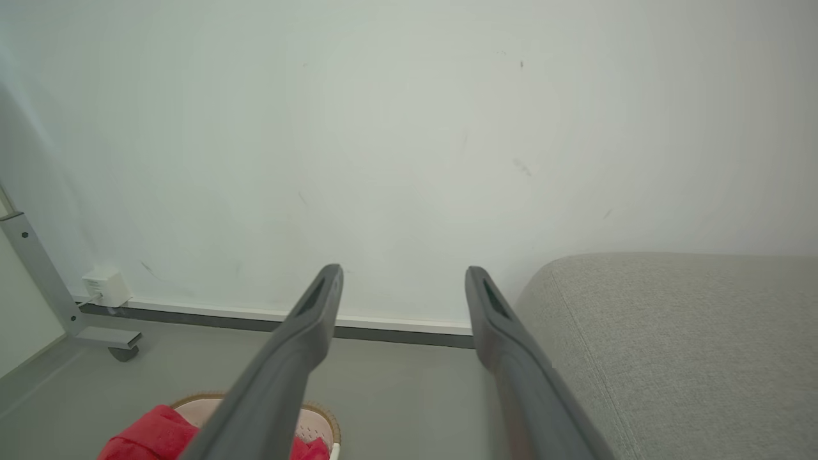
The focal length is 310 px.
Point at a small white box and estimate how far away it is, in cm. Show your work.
Pixel: (103, 282)
Edges: (96, 268), (117, 307)
Span in pixels = √((117 − 96)² + (307 − 268)²) = 44 px
True span ≈ 11.5 cm
Distance = focal length × true span ÷ span in pixels = 310 × 11.5 ÷ 44 = 81.0 cm
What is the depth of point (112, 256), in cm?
79.3
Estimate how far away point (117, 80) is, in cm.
57.9
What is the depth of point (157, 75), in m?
0.564
